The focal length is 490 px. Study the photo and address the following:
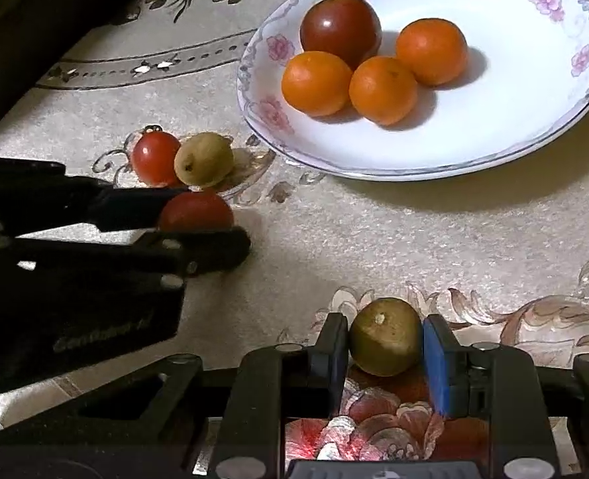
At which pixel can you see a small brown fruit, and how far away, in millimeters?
(384,336), 132 millimeters

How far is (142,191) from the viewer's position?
0.213 metres

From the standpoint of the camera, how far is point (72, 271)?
5.29 inches

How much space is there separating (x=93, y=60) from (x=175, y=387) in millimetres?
360

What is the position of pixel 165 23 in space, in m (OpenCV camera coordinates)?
(-0.110, -0.169, 0.361)

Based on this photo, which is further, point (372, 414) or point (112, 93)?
point (112, 93)

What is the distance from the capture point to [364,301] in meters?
0.187

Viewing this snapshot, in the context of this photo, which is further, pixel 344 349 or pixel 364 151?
pixel 364 151

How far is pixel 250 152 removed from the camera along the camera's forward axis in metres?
0.253

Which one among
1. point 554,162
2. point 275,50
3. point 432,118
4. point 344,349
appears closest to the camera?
point 344,349

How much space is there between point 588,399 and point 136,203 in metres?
0.188

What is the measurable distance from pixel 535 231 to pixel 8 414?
0.874ft

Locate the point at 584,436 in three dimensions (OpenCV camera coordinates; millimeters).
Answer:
(48, 35, 69)

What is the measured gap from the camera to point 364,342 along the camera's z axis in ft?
0.440

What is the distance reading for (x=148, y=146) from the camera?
242 millimetres

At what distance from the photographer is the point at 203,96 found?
29.1 centimetres

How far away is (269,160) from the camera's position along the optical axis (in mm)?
245

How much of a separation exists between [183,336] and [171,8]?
290 millimetres
